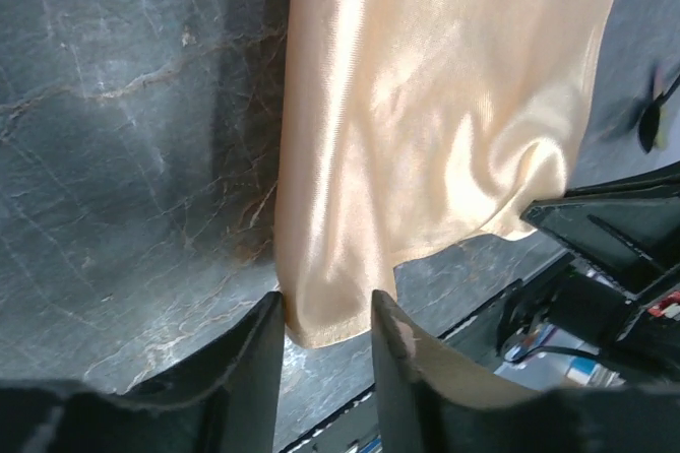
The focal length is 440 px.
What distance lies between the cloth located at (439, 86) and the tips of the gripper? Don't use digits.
eleven centimetres
